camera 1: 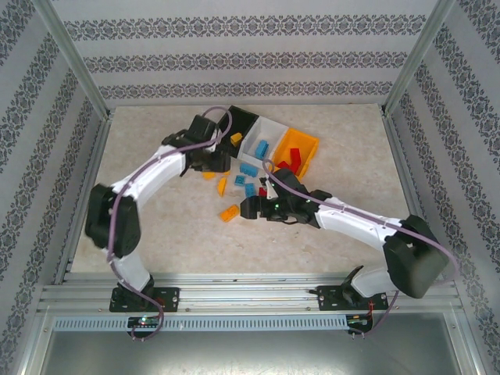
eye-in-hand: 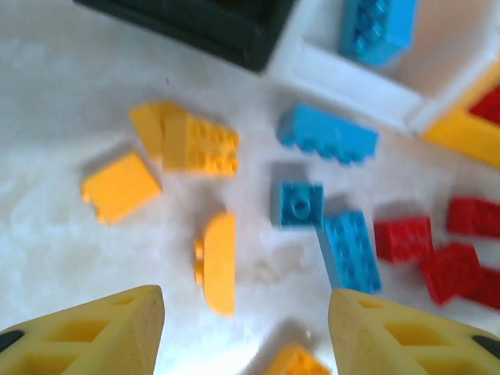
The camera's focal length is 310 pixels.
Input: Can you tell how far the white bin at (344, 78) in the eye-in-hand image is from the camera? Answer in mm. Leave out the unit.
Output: 195
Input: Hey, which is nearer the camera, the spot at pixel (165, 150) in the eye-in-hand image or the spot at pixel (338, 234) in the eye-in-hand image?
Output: spot at pixel (165, 150) in the eye-in-hand image
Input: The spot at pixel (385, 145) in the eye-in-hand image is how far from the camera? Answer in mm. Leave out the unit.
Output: 248
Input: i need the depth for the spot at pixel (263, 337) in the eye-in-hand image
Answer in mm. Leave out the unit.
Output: 226
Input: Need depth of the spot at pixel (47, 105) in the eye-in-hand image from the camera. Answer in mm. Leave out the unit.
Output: 195
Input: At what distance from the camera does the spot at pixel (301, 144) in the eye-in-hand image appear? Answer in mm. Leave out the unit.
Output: 215
